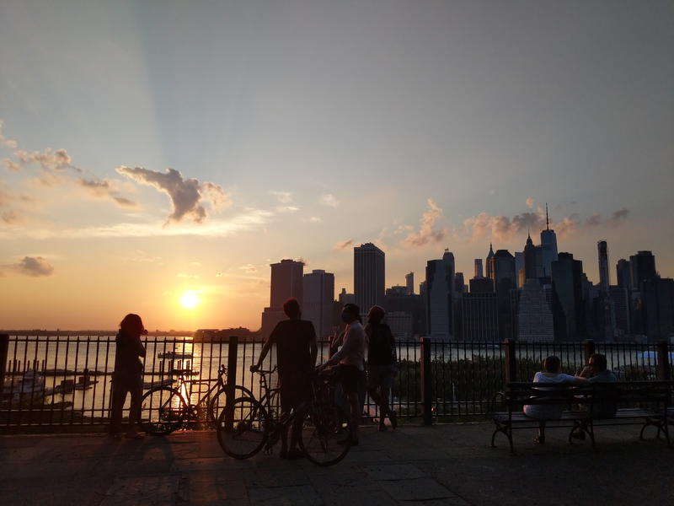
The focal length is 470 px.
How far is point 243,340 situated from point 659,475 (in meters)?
6.44

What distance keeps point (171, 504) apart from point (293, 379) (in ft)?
7.31

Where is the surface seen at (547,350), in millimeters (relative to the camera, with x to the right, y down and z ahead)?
(4659, 2157, 10477)

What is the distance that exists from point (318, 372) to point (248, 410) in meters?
1.08

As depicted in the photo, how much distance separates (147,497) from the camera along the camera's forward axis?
4.95 meters

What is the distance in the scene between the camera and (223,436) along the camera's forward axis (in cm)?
657

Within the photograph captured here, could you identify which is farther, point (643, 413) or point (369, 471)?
point (643, 413)

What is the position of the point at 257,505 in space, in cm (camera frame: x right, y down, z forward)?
(-80, 254, 477)

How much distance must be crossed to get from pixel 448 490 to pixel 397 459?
1469 mm

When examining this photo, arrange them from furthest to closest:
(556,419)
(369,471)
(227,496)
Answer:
(556,419) > (369,471) > (227,496)

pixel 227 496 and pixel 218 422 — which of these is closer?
pixel 227 496

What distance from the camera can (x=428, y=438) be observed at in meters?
8.05

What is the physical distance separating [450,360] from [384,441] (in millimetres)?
3942

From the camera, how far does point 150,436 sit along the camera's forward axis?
8.04 meters

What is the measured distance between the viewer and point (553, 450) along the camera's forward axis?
723cm

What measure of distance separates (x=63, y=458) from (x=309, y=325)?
3803 millimetres

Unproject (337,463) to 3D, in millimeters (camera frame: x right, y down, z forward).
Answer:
(6, 2814, 6328)

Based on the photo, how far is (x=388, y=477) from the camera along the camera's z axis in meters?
5.78

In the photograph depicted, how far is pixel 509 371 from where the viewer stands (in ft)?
32.1

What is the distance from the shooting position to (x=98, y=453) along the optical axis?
6.80 meters

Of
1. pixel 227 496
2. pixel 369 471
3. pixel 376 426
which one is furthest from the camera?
pixel 376 426

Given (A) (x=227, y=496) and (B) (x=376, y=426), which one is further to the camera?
(B) (x=376, y=426)

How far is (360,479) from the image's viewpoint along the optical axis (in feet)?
18.7
